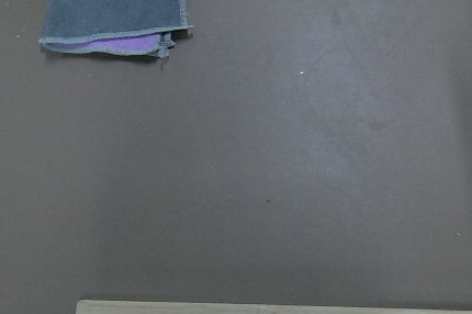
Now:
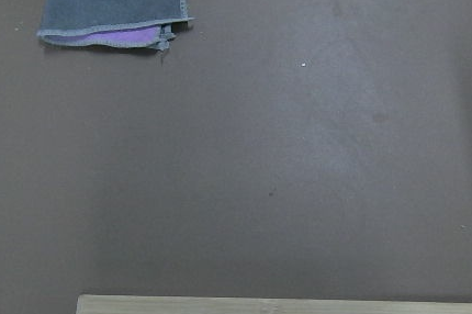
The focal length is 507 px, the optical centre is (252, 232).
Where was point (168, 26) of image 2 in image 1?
[168, 34]
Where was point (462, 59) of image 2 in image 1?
[459, 68]
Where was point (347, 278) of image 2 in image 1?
[343, 285]
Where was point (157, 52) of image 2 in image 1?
[157, 59]
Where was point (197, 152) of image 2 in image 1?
[195, 158]
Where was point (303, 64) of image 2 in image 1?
[301, 72]
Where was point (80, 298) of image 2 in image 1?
[79, 303]
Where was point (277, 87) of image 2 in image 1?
[275, 95]
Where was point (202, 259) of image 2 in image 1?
[200, 265]
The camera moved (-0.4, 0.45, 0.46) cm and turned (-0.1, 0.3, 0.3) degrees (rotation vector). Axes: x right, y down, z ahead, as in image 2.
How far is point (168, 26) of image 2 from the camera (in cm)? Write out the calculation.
Match in image 1: (168, 34)
Lens distortion: small
Without the rotation = (168, 34) rotated by (0.1, -0.3, -0.3) degrees = (164, 33)
Disparity in y = 33 - 26 = 7 px, too small to triangulate
Estimated depth: about 45.2 cm
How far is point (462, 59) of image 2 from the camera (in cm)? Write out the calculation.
Match in image 1: (459, 68)
Lens distortion: small
Without the rotation = (459, 68) rotated by (0.1, -0.3, -0.3) degrees = (455, 66)
Disparity in x = 455 - 462 = -7 px, too small to triangulate
Estimated depth: about 43.5 cm
